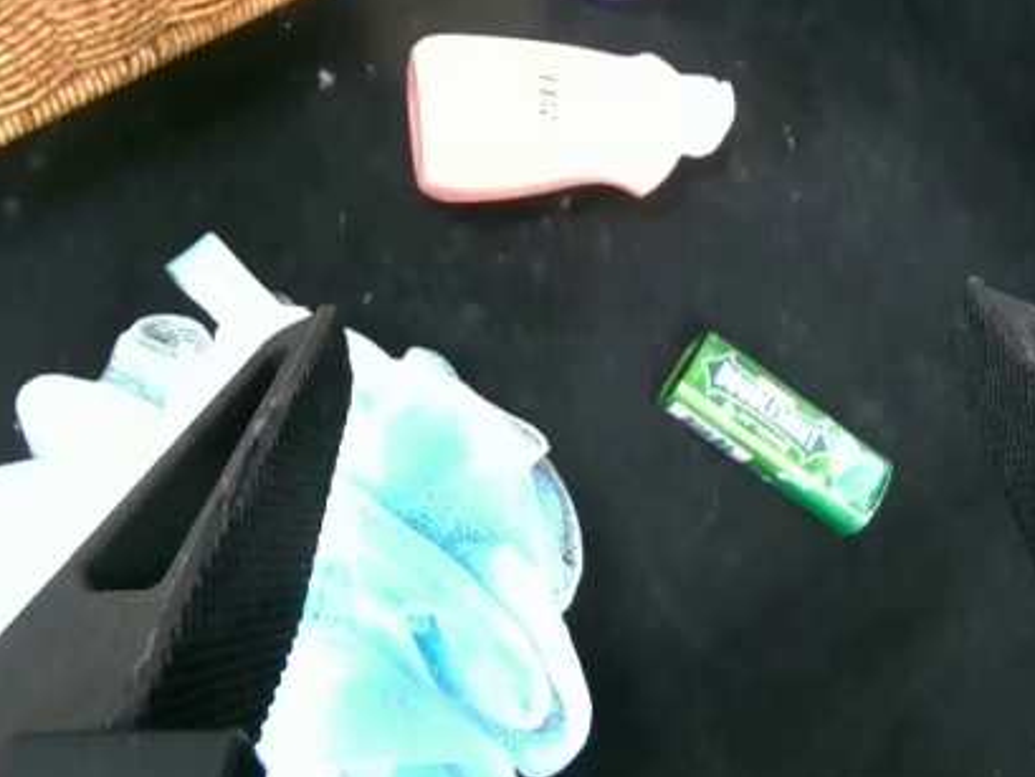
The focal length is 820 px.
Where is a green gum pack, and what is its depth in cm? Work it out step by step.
Location: (778, 431)
Endpoints: (678, 363), (879, 505)
Span in the image = √((879 − 678)² + (505 − 363)²) = 246 px
Physical span ≈ 8.4 cm
Distance from the camera = focal length × physical span ÷ span in the image = 820 × 8.4 ÷ 246 = 28.0 cm
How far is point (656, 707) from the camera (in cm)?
25.2
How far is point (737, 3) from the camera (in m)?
0.333
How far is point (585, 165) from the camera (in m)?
0.273
